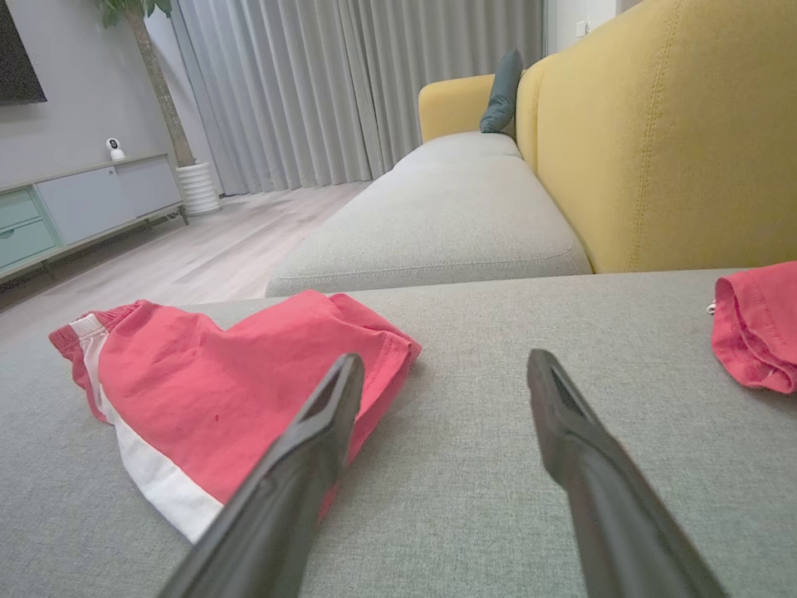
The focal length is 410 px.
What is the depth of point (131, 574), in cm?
19.8
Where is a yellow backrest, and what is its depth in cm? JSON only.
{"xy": [710, 113], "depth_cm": 45.7}
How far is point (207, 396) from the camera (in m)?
0.25
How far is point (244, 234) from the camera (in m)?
2.47
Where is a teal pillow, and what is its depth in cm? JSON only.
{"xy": [500, 113], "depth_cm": 221.9}
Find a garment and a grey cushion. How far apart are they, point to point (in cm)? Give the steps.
Garment: at (197, 387), depth ≈ 25.6 cm
Grey cushion: at (35, 524), depth ≈ 23.0 cm
Gap in the image plane ≈ 11.7 cm
Depth gap = 25.6 − 23.0 = 2.6 cm
Total distance = √(gap in the image plane² + depth gap²) = √(11.7² + 2.6²) = 12.0 cm
